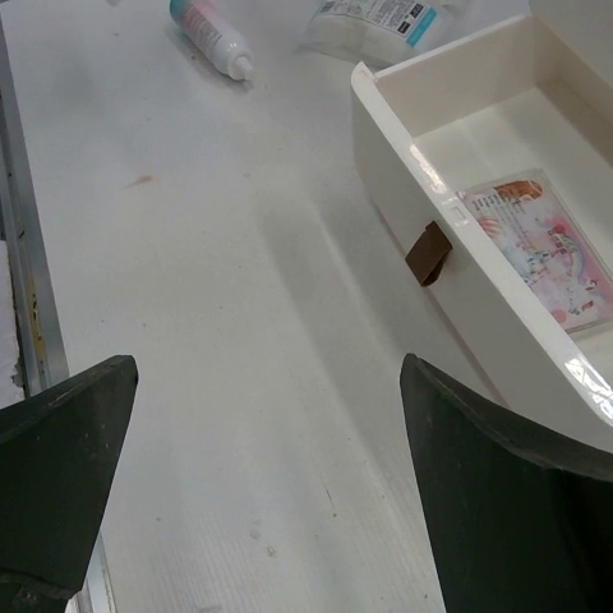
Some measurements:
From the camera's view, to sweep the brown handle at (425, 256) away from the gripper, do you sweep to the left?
no
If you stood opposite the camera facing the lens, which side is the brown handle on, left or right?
left
